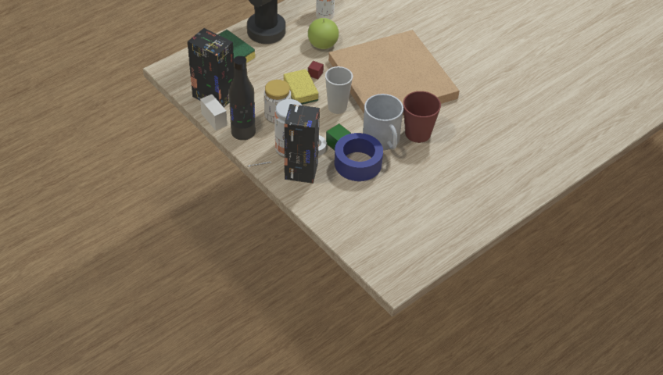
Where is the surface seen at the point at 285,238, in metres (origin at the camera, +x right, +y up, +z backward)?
(-0.146, -0.163, -3.247)

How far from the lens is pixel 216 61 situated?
241.8 cm

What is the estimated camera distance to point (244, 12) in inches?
157.34

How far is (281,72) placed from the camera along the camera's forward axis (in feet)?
8.68

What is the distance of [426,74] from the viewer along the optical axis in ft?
8.57

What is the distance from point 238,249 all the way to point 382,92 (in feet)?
2.91

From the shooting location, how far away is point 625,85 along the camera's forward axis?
8.704 feet

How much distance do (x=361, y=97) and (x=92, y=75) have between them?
1525 mm

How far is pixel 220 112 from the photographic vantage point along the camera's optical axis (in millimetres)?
2464

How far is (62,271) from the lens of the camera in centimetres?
313.2

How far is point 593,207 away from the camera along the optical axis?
11.082ft

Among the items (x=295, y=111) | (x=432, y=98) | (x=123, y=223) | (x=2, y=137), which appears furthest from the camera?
(x=2, y=137)

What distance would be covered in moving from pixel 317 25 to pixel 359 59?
0.14m

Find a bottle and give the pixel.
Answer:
(241, 101)

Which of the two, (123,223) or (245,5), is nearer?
(123,223)

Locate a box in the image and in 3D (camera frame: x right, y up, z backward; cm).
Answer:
(301, 143), at (-6.8, 9.9, -229.4)

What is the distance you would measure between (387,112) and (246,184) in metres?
1.01

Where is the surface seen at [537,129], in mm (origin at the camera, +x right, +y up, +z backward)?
(512, 145, -2534)

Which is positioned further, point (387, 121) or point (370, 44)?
point (370, 44)
